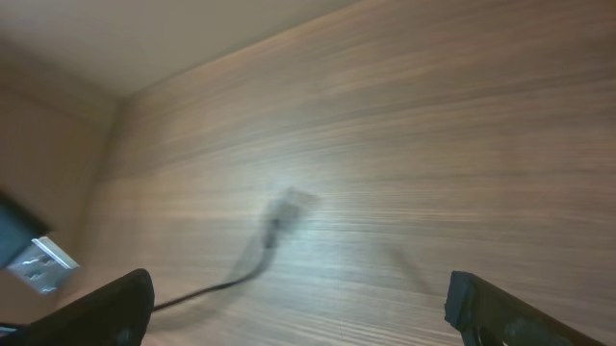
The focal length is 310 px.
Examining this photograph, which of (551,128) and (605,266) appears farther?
(551,128)

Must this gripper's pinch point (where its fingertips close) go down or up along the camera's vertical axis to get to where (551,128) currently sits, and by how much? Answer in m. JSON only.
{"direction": "up", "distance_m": 0.082}

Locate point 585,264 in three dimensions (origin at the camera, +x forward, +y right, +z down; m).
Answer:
(0.282, 0.256, 0.084)

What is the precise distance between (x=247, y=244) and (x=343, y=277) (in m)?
0.177

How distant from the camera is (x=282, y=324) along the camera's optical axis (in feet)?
1.403

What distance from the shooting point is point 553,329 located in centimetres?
6.1

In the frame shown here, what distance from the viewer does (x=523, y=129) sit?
343 millimetres

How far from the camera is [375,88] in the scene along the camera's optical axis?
46.6 centimetres

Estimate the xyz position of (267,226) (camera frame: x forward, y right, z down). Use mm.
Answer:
(496, -60, 86)

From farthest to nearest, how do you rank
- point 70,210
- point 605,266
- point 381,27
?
point 70,210
point 381,27
point 605,266

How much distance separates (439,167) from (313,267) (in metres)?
0.211

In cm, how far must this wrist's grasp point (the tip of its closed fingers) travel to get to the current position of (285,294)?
37.3

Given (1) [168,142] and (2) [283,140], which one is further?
(1) [168,142]

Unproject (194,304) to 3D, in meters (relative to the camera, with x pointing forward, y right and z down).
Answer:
(0.529, -0.187, 0.225)

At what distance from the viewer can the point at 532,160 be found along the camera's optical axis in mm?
329

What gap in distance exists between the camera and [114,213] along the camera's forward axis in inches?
30.43

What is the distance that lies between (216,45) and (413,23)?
439mm

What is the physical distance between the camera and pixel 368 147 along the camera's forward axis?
44.3cm

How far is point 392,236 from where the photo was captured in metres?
0.385

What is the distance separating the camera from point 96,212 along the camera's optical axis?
826 millimetres

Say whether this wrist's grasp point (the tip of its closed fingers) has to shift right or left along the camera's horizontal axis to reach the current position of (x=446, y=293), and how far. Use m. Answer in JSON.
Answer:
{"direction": "right", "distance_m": 0.152}

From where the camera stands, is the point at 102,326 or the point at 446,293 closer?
the point at 102,326

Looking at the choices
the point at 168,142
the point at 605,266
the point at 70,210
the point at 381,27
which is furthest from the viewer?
the point at 70,210

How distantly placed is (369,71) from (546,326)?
18.27 inches

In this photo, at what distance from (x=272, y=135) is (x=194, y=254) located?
0.846ft

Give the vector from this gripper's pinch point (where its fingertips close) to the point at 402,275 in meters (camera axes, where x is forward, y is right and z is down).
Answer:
(0.269, 0.115, 0.086)

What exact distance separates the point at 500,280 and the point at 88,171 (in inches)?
38.93
